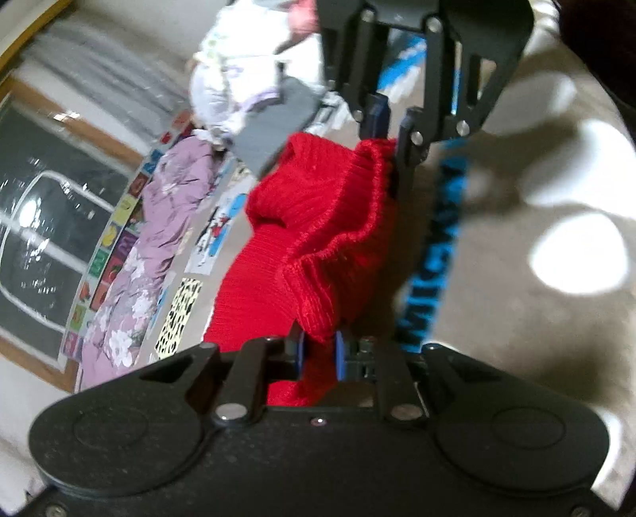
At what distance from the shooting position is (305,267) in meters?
0.142

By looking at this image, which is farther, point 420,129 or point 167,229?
point 167,229

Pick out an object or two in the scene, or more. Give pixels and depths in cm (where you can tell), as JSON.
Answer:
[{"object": "red sweater", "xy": [318, 223]}, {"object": "beige rug", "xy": [517, 310], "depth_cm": 14.9}, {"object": "dark window", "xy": [36, 223]}, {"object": "blue strip", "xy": [433, 275], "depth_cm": 21.3}]

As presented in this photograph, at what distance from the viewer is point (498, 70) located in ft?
0.324

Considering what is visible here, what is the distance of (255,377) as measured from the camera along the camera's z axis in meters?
0.075

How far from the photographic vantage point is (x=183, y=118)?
1.615m

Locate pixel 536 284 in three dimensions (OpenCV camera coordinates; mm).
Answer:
(133, 17, 146)

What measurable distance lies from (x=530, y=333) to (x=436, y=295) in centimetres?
7.8

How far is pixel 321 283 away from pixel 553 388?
5.60 inches

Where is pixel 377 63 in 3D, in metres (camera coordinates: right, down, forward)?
(0.037, -0.124, 0.158)

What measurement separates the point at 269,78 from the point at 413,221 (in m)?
0.525

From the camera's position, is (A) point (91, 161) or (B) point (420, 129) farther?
(A) point (91, 161)

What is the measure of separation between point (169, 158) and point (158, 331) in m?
0.978

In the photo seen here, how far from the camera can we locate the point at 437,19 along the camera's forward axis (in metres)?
0.104

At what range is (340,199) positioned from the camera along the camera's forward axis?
0.172 meters

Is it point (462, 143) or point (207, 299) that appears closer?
point (462, 143)

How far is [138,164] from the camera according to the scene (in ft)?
4.997

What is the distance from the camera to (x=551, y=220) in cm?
15.2
